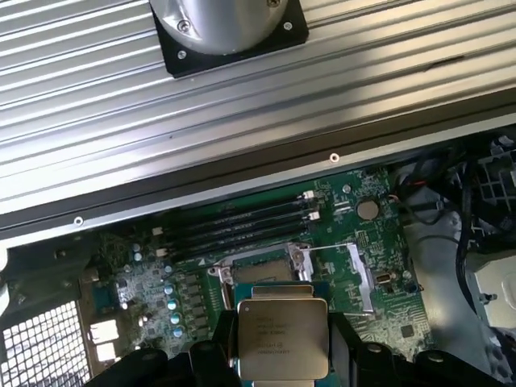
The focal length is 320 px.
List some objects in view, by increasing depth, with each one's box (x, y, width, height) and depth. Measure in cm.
- black cable: [456, 161, 20, 152], 26.9 cm
- silver metal dome: [150, 0, 138, 55], 31.2 cm
- green motherboard: [99, 169, 333, 191], 31.7 cm

